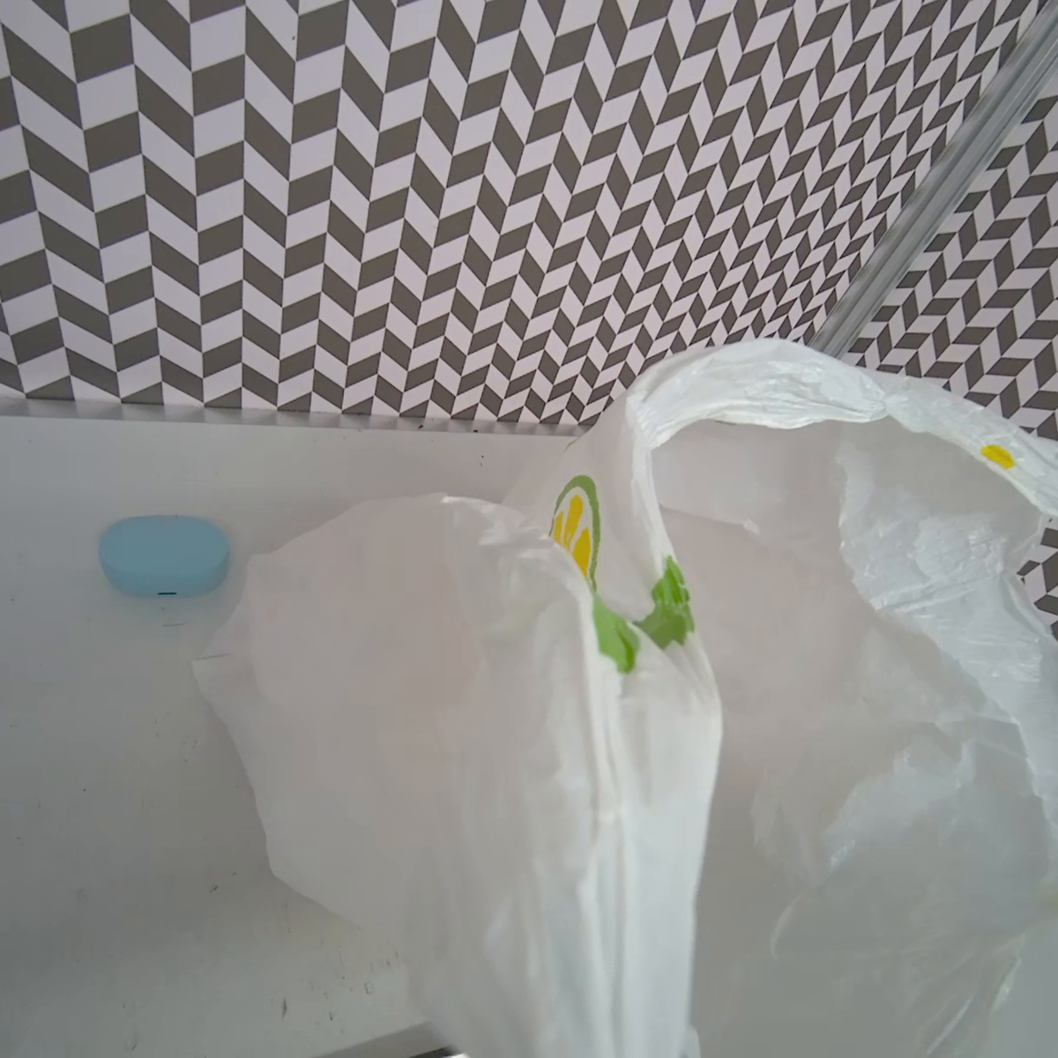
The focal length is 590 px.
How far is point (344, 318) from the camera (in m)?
0.447
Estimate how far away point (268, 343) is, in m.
0.435
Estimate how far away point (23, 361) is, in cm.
37.8
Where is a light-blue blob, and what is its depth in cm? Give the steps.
Pixel: (163, 567)
Edge pixels: (165, 515), (165, 596)
Size in the image = 596 − 515 = 81 px
Actual size ≈ 4.8 cm
Depth = focal length × actual size / size in the image = 590 × 4.8 / 81 = 35.0 cm
